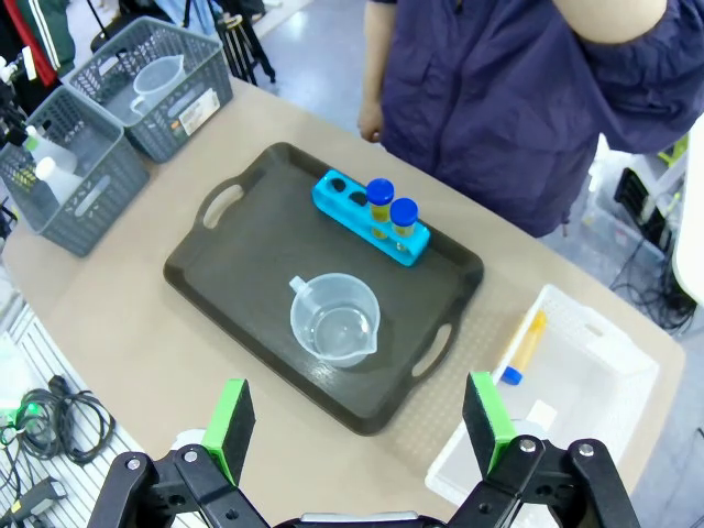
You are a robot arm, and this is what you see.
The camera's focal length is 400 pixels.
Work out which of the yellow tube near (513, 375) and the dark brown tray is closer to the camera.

yellow tube

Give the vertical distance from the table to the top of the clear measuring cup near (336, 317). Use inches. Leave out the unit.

4.4

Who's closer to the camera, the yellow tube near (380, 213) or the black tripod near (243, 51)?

yellow tube

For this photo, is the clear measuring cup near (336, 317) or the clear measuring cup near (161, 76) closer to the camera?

clear measuring cup near (336, 317)

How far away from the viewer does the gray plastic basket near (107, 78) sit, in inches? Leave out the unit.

26.8

